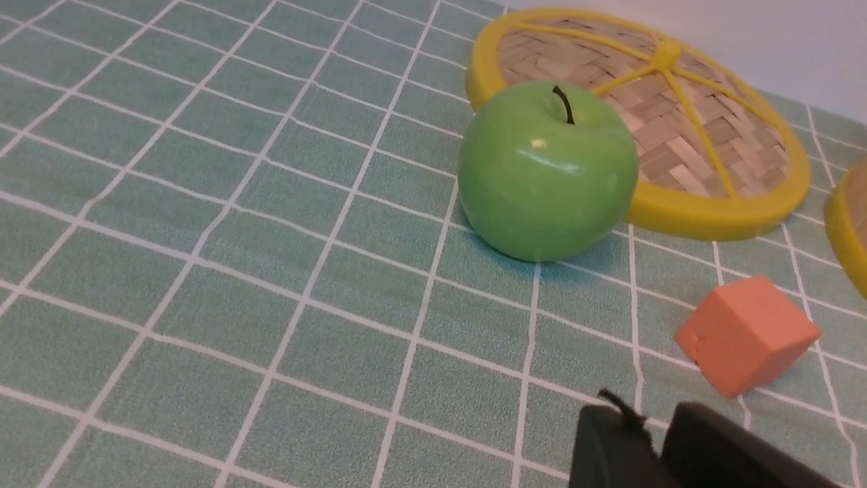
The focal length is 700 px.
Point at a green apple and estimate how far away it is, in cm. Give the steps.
Position in the image: (547, 174)
Edges: (460, 162), (636, 183)
Apparent size = √((636 − 460)² + (183 − 162)²) = 177 px
Actual size ≈ 7.7 cm
Depth = focal length × actual size / apparent size = 700 × 7.7 / 177 = 30.5 cm
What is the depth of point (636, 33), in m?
0.470
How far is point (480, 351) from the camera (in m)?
0.291
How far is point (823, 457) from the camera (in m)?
0.299
